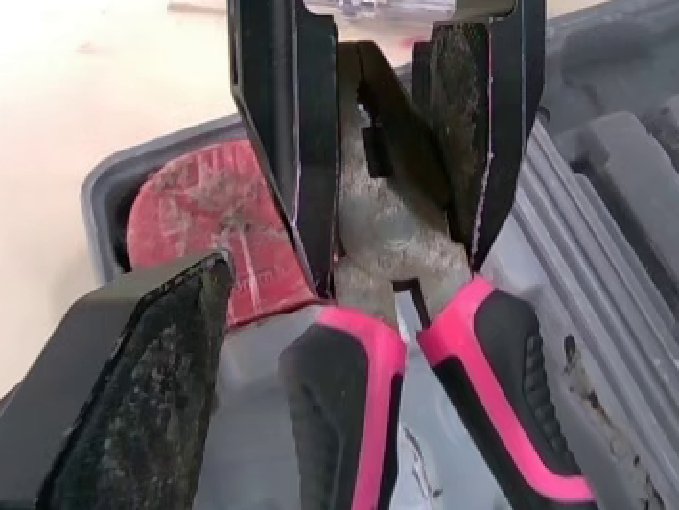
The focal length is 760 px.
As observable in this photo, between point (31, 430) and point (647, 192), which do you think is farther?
point (647, 192)

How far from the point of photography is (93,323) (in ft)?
0.248

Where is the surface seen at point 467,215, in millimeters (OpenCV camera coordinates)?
(24, -7, 140)

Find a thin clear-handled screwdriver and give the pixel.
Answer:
[346,0]

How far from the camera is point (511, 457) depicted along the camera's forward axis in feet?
0.414

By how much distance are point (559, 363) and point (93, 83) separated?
19.2 cm

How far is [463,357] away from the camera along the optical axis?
5.16 inches

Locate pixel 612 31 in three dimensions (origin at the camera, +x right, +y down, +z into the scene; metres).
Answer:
(0.095, -0.078, 0.255)

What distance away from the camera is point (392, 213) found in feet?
0.463

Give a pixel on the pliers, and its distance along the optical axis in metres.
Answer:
(346, 451), 0.124 metres

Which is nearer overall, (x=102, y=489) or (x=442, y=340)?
(x=102, y=489)

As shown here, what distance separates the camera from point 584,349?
20.7 cm

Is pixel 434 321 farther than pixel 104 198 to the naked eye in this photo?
No

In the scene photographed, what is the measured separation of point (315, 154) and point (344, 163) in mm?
16

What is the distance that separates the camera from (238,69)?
0.408 ft

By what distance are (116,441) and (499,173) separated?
3.46 inches

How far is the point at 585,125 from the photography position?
0.240 meters

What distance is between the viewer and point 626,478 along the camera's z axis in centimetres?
19.1

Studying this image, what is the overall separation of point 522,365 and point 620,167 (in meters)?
0.124
